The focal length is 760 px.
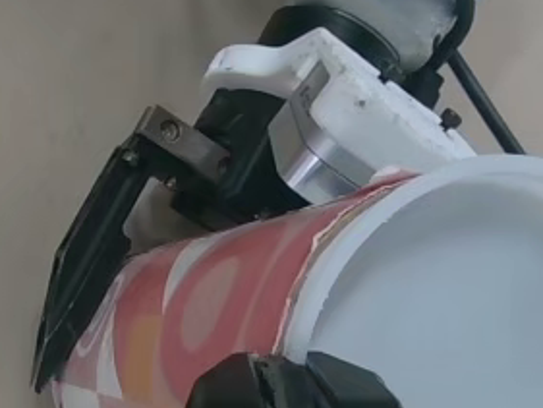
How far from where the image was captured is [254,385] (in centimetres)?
7.7

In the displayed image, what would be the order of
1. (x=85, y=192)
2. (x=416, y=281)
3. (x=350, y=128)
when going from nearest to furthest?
(x=416, y=281), (x=350, y=128), (x=85, y=192)

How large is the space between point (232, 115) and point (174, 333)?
0.096m

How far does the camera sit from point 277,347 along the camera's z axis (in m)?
0.096

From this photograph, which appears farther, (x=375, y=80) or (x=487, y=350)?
(x=375, y=80)

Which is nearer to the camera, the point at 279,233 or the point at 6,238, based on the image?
the point at 279,233

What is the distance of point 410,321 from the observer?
11.5 cm

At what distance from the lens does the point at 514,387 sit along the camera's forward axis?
0.119 metres

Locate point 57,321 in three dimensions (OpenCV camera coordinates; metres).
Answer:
(-0.059, 0.032, 0.204)

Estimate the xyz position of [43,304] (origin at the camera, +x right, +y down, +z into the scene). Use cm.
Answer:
(-6.7, 2.9, 21.6)

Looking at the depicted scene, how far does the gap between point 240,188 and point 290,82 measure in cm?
3.0

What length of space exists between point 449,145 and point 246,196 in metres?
0.056

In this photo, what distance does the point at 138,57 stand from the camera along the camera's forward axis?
246 mm

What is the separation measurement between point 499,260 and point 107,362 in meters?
0.094

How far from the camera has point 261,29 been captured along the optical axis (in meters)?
0.271

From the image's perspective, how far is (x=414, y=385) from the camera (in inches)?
4.58

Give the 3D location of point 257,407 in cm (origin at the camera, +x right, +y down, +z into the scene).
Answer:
(-0.1, 2.0, 7.3)

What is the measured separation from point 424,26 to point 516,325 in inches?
5.45

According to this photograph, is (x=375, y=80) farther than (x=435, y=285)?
Yes

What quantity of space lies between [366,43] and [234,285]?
0.134 meters

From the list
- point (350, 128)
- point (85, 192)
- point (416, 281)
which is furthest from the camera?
point (85, 192)

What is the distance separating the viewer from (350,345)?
0.371ft

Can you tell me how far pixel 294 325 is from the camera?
0.096 metres
